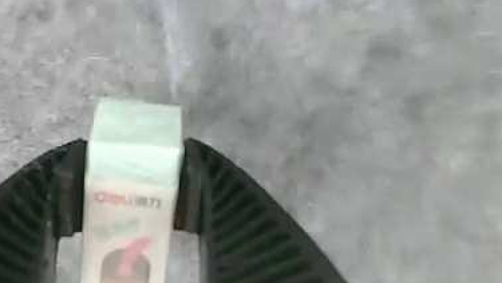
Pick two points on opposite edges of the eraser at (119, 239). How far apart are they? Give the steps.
True span ≈ 1.8 cm
Opposite edges: (84, 235), (169, 245)
Span in the image = √((169 − 84)² + (245 − 235)²) = 86 px
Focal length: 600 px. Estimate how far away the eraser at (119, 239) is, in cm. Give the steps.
Distance = focal length × true span ÷ span in the image = 600 × 1.8 ÷ 86 = 12.6 cm
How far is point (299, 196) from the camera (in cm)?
17.9
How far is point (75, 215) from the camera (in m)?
0.119
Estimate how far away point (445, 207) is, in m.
0.184
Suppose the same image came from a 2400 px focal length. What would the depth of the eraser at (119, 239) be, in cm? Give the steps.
Distance = focal length × true span ÷ span in the image = 2400 × 1.8 ÷ 86 = 50.2 cm
